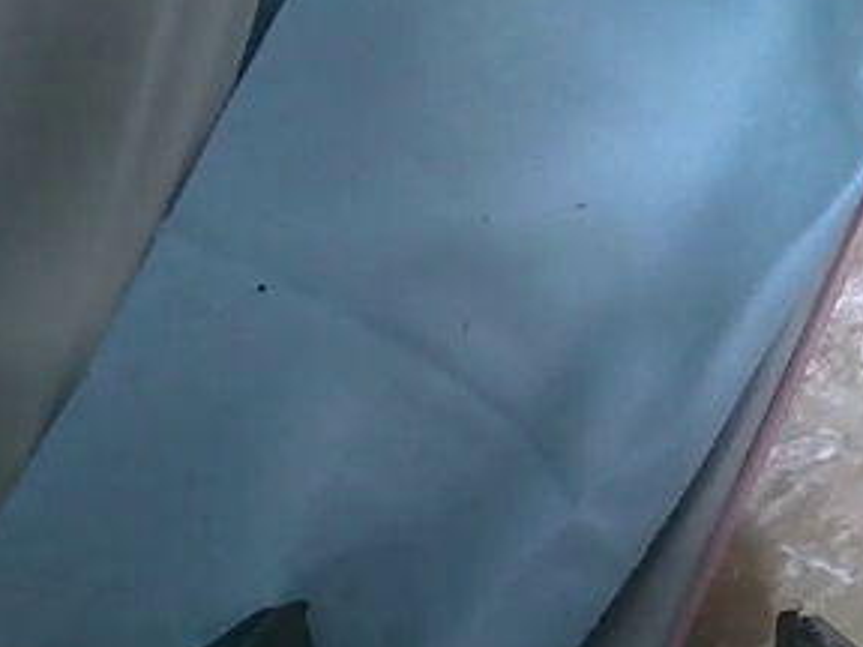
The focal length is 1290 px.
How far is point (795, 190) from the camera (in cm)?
13.0
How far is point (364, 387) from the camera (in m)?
0.133
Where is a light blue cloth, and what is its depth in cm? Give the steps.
Location: (567, 106)
Opposite edges: (234, 98), (748, 376)
Span in the image = √((748 − 234)² + (376 − 98)²) = 584 px
True span ≈ 5.9 cm
Depth = focal length × true span ÷ span in the image = 1290 × 5.9 ÷ 584 = 13.0 cm
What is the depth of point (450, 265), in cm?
13.1
